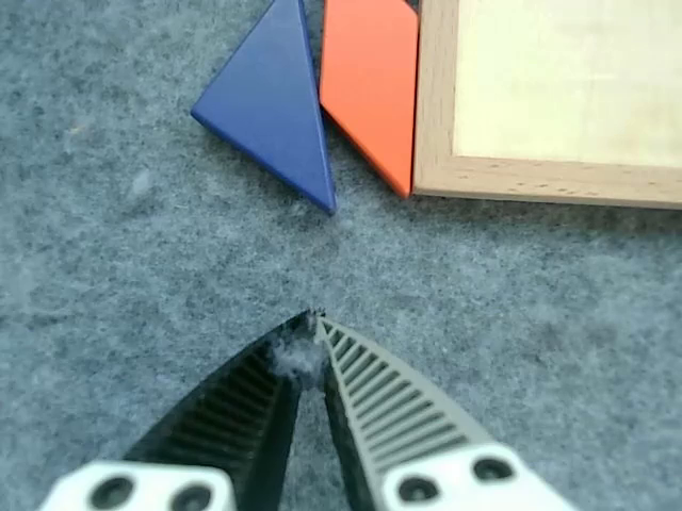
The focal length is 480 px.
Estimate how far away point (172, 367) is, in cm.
13.3
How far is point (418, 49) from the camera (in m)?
0.130
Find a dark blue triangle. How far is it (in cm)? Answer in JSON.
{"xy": [259, 105], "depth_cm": 12.8}
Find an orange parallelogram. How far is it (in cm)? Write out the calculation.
Location: (368, 77)
Edge pixels: (319, 94), (414, 99)
Size in pixels = sqrt((414 - 319)**2 + (99 - 94)**2) = 95 px
True size ~ 2.5 cm
Distance = focal length * true size / size in pixels = 480 * 2.5 / 95 = 12.6 cm
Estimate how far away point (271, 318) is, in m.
0.133
